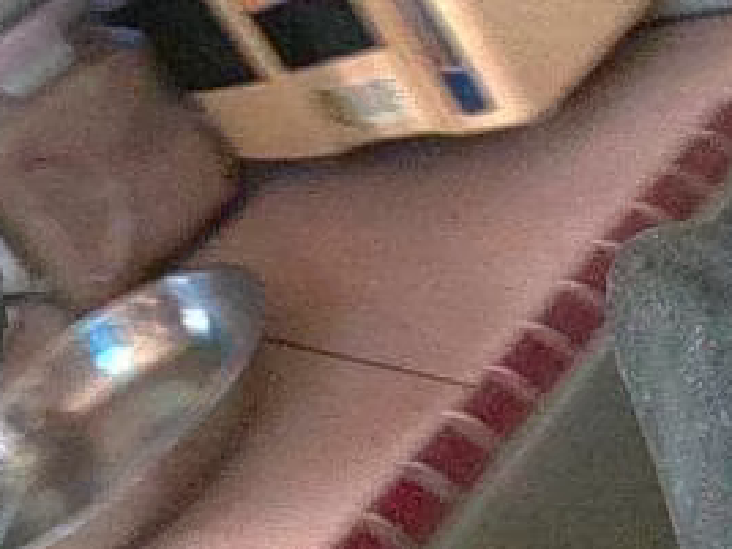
- Which has the lower depth value, the spot at pixel (312, 342) or the spot at pixel (411, 449)? Format: JSON
- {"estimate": "spot at pixel (411, 449)"}
- What's the depth of the spot at pixel (667, 132) in this frame (centimetres)? Format: JSON
- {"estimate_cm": 39.1}
- Can you tell if the spot at pixel (6, 137) is closer to the camera than the spot at pixel (550, 249)? Format: JSON
- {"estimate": false}
- Compute the depth of the spot at pixel (279, 219) in camera coordinates. [centimetres] Format: JSON
- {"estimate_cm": 53.2}
- Let me know the depth of the spot at pixel (692, 282). [centimetres] Format: JSON
- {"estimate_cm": 9.0}
- Using depth, how far is the spot at pixel (312, 342) from the spot at pixel (279, 219) (centimetres)? Format: JSON
- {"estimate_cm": 13.0}
